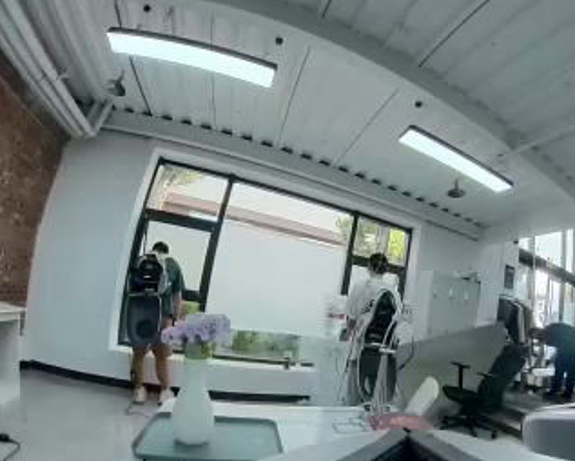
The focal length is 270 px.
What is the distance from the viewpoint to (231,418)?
0.718 meters

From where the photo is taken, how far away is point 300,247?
3.680m

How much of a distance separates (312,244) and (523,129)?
108.39 inches

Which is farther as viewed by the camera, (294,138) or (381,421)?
(294,138)

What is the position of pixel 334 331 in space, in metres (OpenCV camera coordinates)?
(0.475, 1.109, 2.916)

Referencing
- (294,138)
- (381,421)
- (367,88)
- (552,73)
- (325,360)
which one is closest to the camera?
(381,421)

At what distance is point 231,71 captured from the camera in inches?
75.07

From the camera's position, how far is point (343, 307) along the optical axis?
2.970 m

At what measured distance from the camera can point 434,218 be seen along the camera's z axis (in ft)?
11.921

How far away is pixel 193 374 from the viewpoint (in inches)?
24.05

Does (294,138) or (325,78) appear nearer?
(325,78)

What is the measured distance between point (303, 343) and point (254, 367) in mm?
717

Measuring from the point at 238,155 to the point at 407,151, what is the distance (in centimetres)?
188.7

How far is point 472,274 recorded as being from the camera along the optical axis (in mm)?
3169

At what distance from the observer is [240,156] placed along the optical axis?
341.8 centimetres

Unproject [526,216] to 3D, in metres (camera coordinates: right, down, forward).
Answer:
(3.202, -0.373, 2.864)

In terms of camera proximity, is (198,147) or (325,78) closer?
(325,78)

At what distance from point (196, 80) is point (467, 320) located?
4160 millimetres

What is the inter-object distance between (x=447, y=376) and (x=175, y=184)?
13.098 feet

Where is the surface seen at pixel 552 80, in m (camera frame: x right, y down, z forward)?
(1.615, -1.183, 1.245)

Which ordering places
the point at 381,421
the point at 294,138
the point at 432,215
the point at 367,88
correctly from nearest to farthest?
the point at 381,421
the point at 367,88
the point at 294,138
the point at 432,215

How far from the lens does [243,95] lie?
269.3 centimetres

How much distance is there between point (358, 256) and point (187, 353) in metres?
3.369
